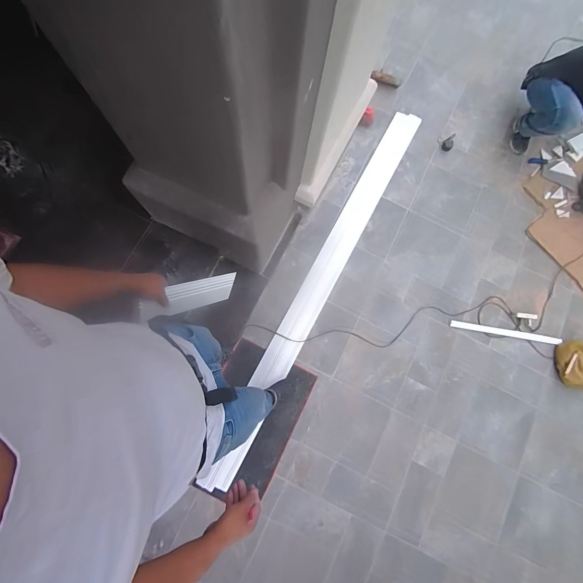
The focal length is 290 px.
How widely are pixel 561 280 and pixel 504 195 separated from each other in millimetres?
656

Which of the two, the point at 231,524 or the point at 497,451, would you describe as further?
the point at 497,451

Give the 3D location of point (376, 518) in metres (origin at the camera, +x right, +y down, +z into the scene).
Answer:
(0.435, 1.167, 1.500)

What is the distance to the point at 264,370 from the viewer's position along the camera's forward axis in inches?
65.31

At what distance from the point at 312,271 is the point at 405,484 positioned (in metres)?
1.297

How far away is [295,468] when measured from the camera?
5.434 ft

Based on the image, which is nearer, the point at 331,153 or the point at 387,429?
the point at 331,153

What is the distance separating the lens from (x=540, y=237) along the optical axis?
1.928 meters

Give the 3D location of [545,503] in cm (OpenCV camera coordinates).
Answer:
(151.0, 125.8, 173.5)

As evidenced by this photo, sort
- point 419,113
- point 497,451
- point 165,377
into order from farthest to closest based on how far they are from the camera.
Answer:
point 419,113 → point 497,451 → point 165,377

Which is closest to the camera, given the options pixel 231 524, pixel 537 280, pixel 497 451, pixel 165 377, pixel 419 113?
pixel 165 377

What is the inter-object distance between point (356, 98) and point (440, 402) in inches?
68.17

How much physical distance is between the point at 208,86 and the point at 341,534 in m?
2.005

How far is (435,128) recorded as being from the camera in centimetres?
205.5

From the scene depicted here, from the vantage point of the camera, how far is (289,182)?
1175mm

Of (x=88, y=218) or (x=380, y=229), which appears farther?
(x=380, y=229)

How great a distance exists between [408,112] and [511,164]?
79.8 cm

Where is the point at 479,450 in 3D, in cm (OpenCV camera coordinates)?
(106.0, 89.7, 164.6)

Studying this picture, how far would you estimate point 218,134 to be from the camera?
90.8 centimetres

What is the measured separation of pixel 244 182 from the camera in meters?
1.048

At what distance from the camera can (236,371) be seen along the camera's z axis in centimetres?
166.3

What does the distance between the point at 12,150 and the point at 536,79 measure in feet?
10.246

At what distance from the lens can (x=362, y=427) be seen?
5.505ft
